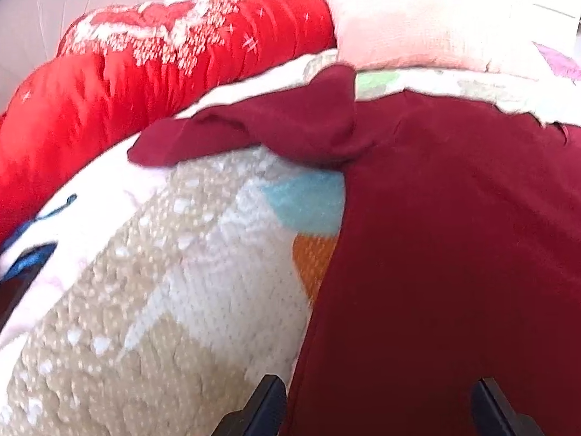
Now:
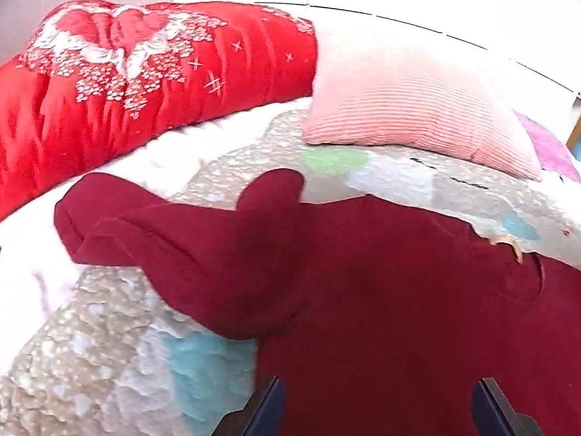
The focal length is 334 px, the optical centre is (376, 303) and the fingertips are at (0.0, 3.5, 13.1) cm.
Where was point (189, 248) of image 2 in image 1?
[268, 125]
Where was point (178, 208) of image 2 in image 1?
[252, 101]
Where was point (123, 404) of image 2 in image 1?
[226, 231]
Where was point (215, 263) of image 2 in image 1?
[296, 128]
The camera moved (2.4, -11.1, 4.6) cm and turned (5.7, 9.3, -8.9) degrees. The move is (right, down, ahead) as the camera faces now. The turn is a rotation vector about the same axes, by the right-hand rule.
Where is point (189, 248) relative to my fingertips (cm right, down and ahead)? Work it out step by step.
Match in image 1: (268, 125)
Lens distortion: too large to triangulate
Depth ≈ 18.0 cm
Right of the camera ≈ -11.5 cm
Down from the camera ≈ -3.4 cm
From the fingertips = (right, down, depth) - fingertips = (-11.5, -3.4, 18.0) - (0.0, 3.5, 13.1) = (-11.5, -6.9, 4.9) cm
Between the fingers? no
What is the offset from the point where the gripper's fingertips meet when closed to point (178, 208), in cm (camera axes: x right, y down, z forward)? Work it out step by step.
Match in image 1: (252, 101)
Lens distortion: too large to triangulate
Depth ≈ 19.1 cm
Right of the camera ≈ -13.5 cm
Down from the camera ≈ -6.5 cm
From the fingertips = (right, down, depth) - fingertips = (-13.5, -6.5, 19.1) - (0.0, 3.5, 13.1) = (-13.5, -10.0, 6.0) cm
Between the fingers? no
